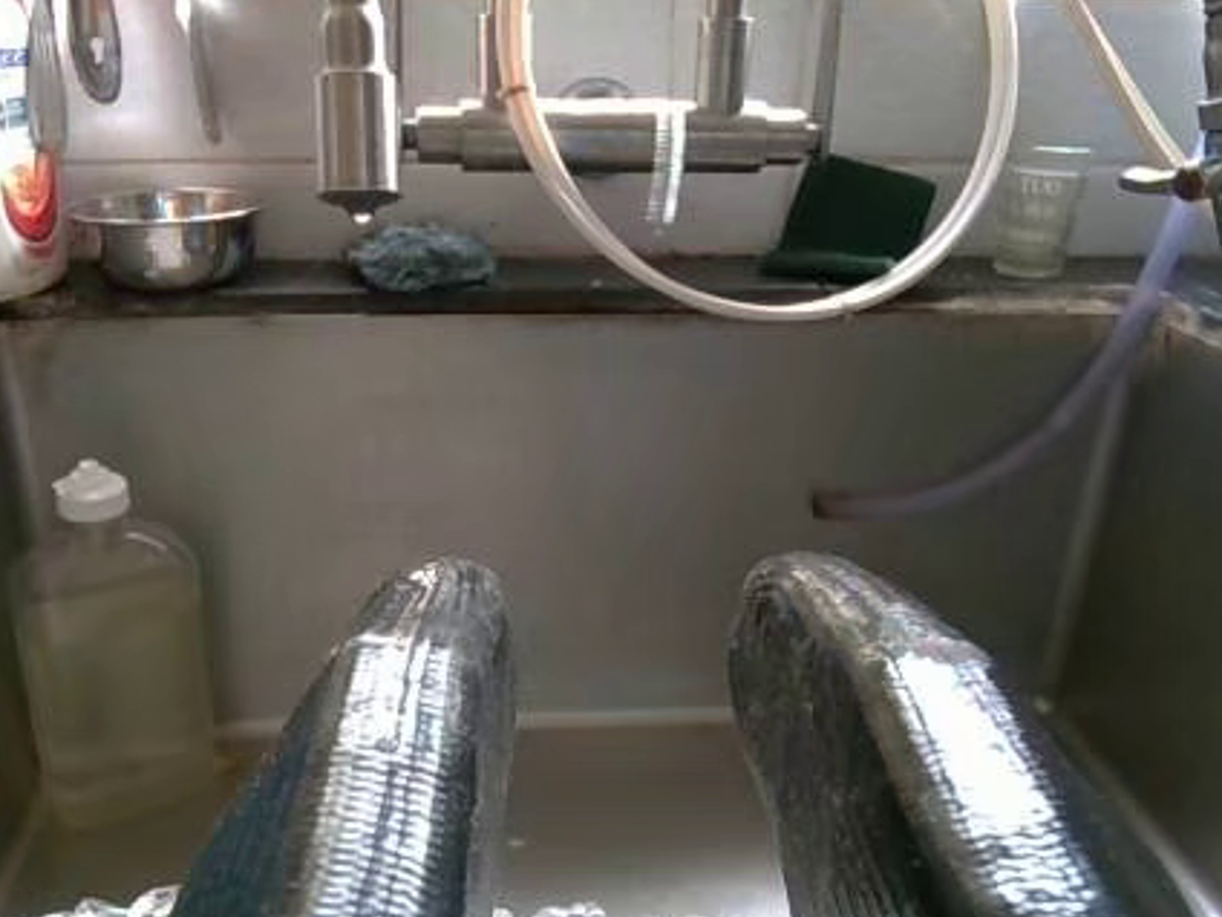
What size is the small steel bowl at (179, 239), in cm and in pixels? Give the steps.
True size ≈ 7.0 cm
Edges: (89, 245), (250, 235)
Size in pixels = √((250 - 89)² + (245 - 235)²) = 161 px
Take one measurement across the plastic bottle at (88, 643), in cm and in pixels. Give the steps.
True size ≈ 7.4 cm
Edges: (22, 653), (199, 628)
Size in pixels = √((199 - 22)² + (653 - 628)²) = 179 px
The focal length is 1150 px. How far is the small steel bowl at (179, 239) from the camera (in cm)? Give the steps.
Depth = focal length · true size / size in pixels = 1150 · 7.0 / 161 = 50.0 cm
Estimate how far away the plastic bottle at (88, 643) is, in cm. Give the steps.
Depth = focal length · true size / size in pixels = 1150 · 7.4 / 179 = 47.5 cm
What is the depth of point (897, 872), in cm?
6.3
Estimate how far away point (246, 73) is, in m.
0.52
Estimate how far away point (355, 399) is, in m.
0.53
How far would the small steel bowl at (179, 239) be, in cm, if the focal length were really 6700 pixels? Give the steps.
Depth = focal length · true size / size in pixels = 6700 · 7.0 / 161 = 291.3 cm
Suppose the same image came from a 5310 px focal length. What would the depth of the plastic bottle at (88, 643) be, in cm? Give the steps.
Depth = focal length · true size / size in pixels = 5310 · 7.4 / 179 = 219.5 cm
